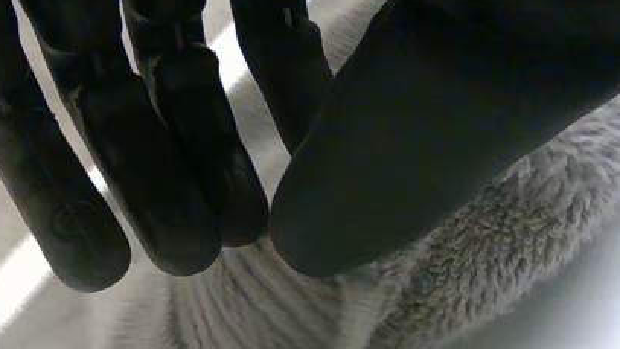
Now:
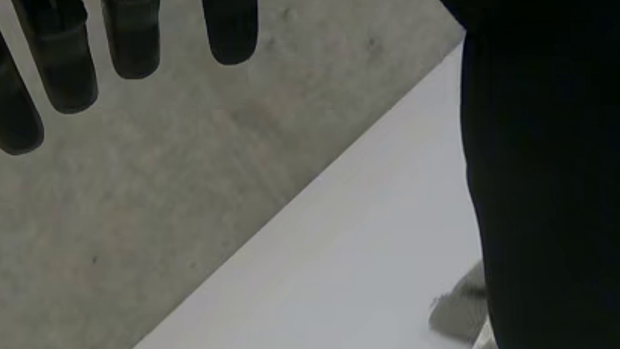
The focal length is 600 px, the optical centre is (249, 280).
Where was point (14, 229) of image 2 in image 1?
out of view
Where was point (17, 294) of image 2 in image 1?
out of view
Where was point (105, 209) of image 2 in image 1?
out of view
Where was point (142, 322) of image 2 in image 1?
out of view
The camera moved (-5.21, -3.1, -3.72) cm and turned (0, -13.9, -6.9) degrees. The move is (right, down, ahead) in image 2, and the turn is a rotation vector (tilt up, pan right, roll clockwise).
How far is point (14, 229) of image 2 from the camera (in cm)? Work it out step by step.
In image 1: out of view, so can't triangulate
Depth ≈ 60.6 cm
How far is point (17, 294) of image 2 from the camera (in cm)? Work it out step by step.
In image 1: out of view, so can't triangulate
Depth ≈ 61.5 cm
